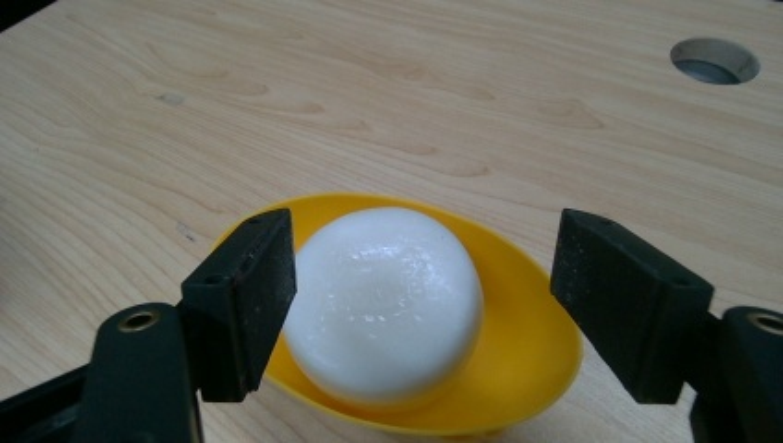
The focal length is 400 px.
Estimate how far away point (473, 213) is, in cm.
21.1
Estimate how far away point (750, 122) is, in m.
0.23
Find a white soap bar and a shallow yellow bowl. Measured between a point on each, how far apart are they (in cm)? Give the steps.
White soap bar: at (385, 320), depth ≈ 11.8 cm
Shallow yellow bowl: at (514, 377), depth ≈ 12.6 cm
Difference across the image ≈ 4.5 cm
Depth difference = 12.6 - 11.8 = 0.8 cm
Distance = √(difference across the image² + depth difference²) = √(4.5² + 0.8²) = 4.6 cm
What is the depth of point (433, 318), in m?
0.12
